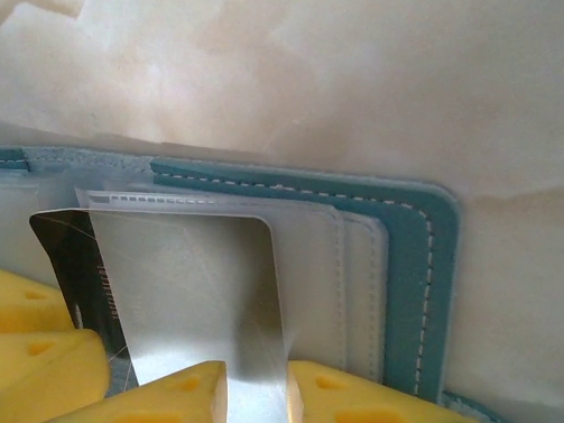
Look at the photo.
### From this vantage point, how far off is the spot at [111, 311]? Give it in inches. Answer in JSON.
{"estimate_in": 4.0}

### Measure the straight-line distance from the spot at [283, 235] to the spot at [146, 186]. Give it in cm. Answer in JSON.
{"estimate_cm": 3.1}

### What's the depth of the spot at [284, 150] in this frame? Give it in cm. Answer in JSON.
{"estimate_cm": 7.6}

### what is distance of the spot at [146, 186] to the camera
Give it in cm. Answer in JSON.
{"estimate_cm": 8.8}

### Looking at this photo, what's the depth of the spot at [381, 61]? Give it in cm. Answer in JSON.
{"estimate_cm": 6.3}

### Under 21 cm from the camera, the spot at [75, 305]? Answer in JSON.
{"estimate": true}

